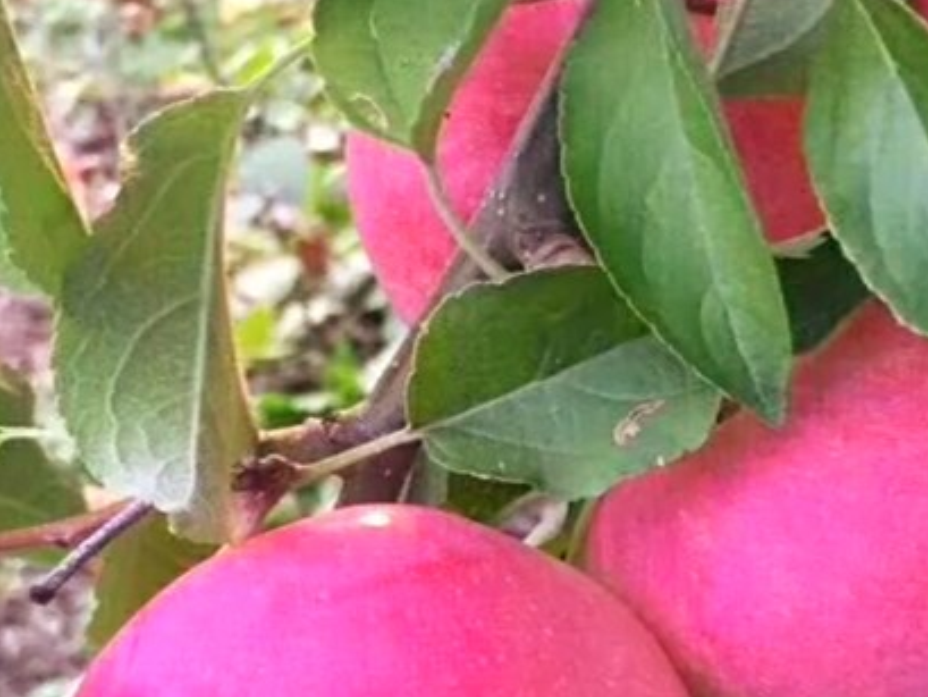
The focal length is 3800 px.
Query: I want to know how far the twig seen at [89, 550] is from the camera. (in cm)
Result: Approx. 38 cm
